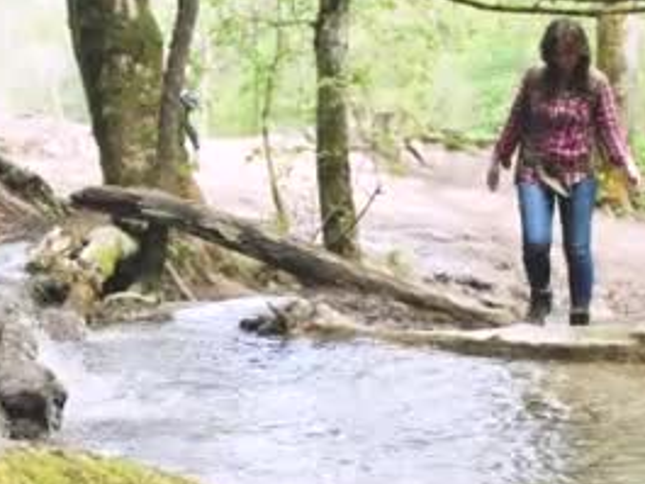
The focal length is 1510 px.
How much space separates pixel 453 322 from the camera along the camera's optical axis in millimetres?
10978

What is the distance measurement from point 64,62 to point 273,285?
2692 inches

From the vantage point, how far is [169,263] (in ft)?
37.4

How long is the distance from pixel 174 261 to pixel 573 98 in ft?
12.6

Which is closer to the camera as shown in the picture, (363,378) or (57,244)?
(363,378)

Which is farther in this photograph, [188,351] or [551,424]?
[188,351]

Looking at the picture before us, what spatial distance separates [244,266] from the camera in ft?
40.3

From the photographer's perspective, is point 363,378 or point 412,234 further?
point 412,234

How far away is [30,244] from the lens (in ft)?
34.6

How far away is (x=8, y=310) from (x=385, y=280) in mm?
3556

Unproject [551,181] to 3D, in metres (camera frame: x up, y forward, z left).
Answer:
(0.36, 8.97, -1.35)

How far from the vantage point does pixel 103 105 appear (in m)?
12.1

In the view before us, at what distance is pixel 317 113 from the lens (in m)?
12.7

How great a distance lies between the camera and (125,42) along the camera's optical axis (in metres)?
12.0

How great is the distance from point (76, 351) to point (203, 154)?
54.4ft

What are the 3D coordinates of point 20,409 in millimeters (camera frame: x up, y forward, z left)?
(-759, 6754, 1363)

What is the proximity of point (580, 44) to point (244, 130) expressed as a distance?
40.8 m

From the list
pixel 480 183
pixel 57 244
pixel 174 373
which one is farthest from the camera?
pixel 480 183

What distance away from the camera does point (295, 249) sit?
10867 millimetres

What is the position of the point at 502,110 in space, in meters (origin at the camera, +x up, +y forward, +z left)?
(3.11, 35.93, -4.27)

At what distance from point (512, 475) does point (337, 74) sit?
7.07 m

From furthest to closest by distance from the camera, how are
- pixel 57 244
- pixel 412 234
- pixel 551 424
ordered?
1. pixel 412 234
2. pixel 57 244
3. pixel 551 424

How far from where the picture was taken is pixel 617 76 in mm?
19666
